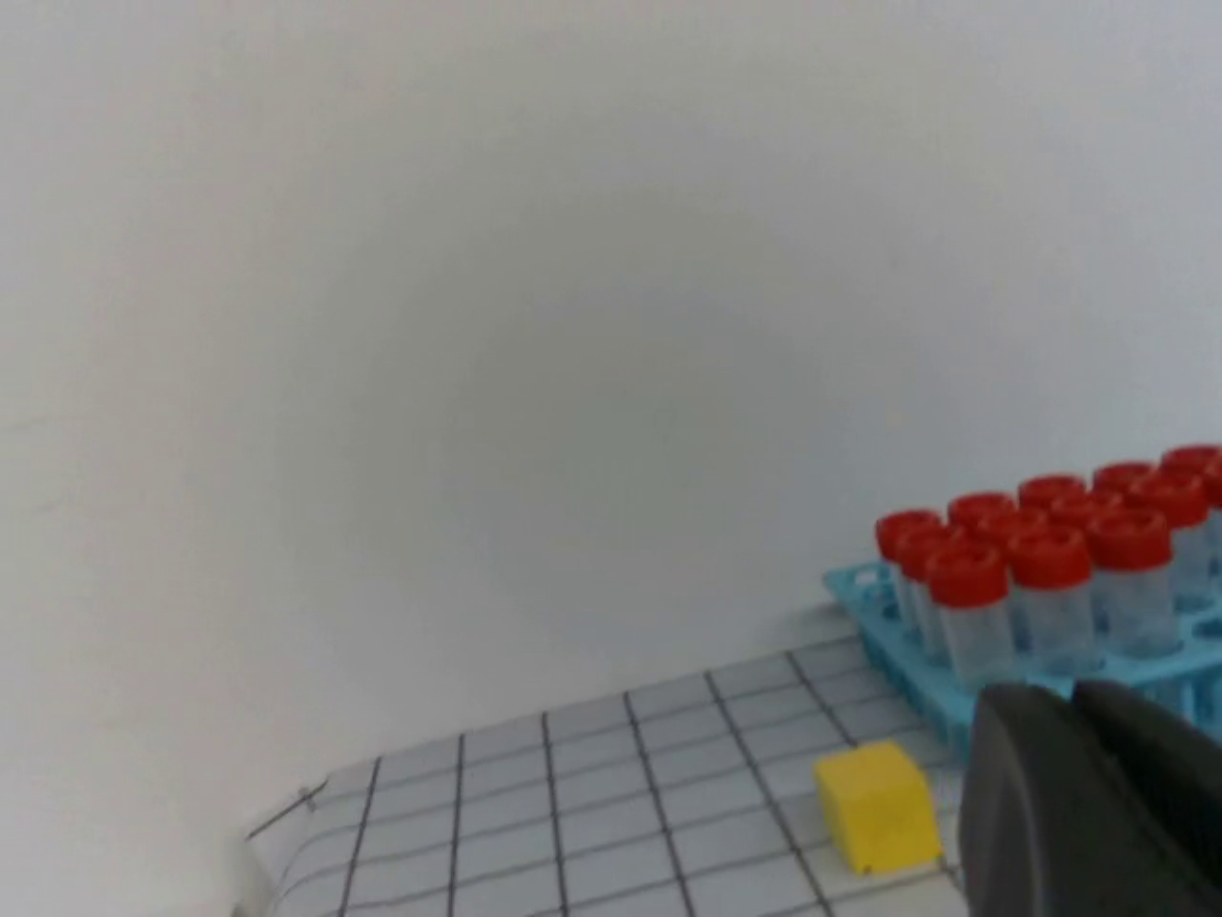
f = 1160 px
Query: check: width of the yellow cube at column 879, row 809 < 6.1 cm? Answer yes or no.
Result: Yes
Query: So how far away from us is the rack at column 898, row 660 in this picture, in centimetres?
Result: 53.8 cm
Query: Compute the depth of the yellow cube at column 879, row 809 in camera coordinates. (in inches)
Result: 18.1 in
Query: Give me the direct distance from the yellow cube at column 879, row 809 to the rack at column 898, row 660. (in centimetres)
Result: 9.5 cm
